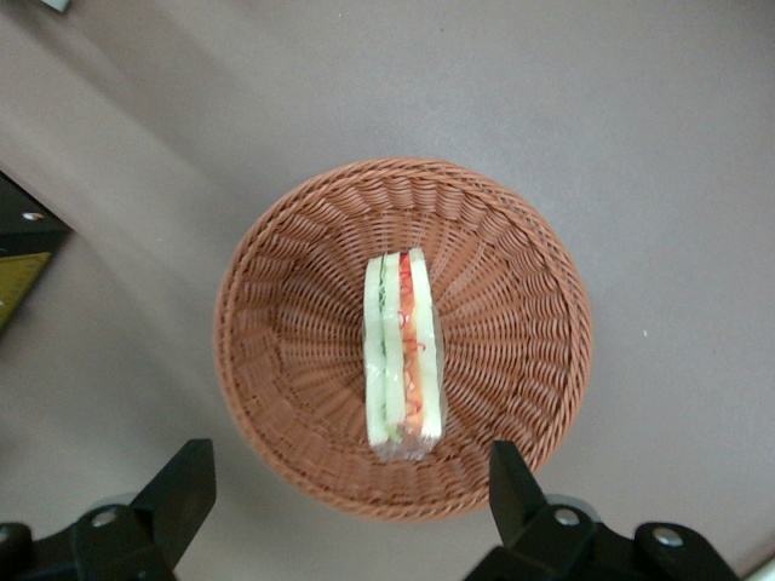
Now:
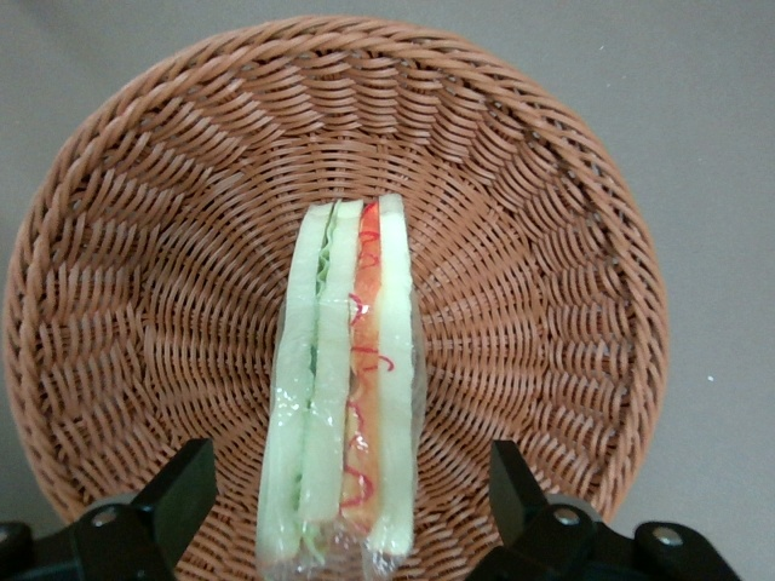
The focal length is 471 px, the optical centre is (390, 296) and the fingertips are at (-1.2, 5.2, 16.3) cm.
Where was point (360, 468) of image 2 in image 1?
[413, 399]
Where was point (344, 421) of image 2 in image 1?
[403, 378]
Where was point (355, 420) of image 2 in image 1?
[408, 377]
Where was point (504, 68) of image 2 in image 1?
[469, 174]
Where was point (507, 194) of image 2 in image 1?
[487, 236]
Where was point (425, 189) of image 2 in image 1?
[436, 239]
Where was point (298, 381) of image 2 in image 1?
[377, 361]
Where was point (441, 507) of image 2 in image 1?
[472, 432]
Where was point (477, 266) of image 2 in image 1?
[474, 281]
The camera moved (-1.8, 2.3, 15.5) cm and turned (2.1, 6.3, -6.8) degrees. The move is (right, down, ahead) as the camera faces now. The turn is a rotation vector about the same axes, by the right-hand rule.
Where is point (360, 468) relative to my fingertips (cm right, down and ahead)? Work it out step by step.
Same point in image 1: (413, 399)
Lens distortion: small
Without the rotation = (413, 399) rotated by (-2.1, -6.3, 6.8) degrees = (348, 416)
Shift in y = 416 - 468 = -52 px
Pixels from centre = 416 - 296 = 120 px
Depth = (focal length * move down - pixels from centre * move ahead) / shift = (471 * 2.3 - 120 * 15.5) / (-52) = (1083.3 - 1860) / (-52) = -776.7 / (-52) = 14.9 cm
Right of the camera = (x - centre x) * depth / focal length = (360 - 390) * 14.9 / 471 = -0.9 cm
Down from the camera = (y - centre y) * depth / focal length = (468 - 296) * 14.9 / 471 = 5.4 cm
From the fingertips = (right, down, depth) - fingertips = (-0.9, 5.4, 14.9) - (-1.2, 5.2, 16.3) = (0.3, 0.2, -1.4) cm
Between the fingers? yes
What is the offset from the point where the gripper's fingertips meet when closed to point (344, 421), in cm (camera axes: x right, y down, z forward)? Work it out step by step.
Same point in image 1: (403, 378)
Lens distortion: small
Without the rotation = (403, 378) rotated by (-2.1, -6.3, 6.8) degrees = (340, 394)
Shift in y = 394 - 421 = -27 px
Pixels from centre = 394 - 296 = 98 px
Depth = (focal length * move down - pixels from centre * move ahead) / shift = (471 * 2.3 - 98 * 15.5) / (-27) = (1083.3 - 1519) / (-27) = -435.7 / (-27) = 16.1 cm
Right of the camera = (x - centre x) * depth / focal length = (344 - 390) * 16.1 / 471 = -1.6 cm
Down from the camera = (y - centre y) * depth / focal length = (421 - 296) * 16.1 / 471 = 4.3 cm
From the fingertips = (right, down, depth) - fingertips = (-1.6, 4.3, 16.1) - (-1.2, 5.2, 16.3) = (-0.4, -0.9, -0.2) cm
Between the fingers? yes
